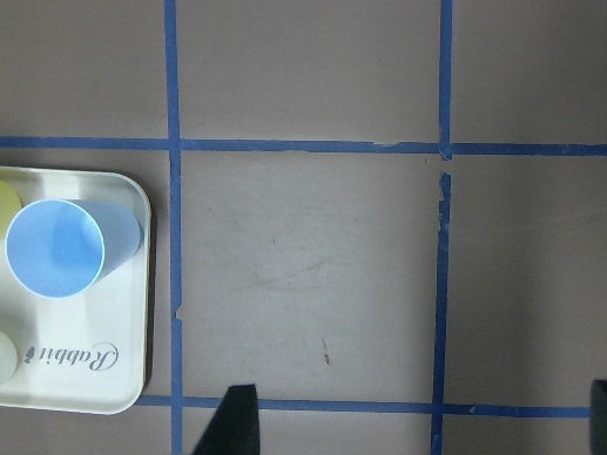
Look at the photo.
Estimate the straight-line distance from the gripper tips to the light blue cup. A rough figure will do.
42 centimetres
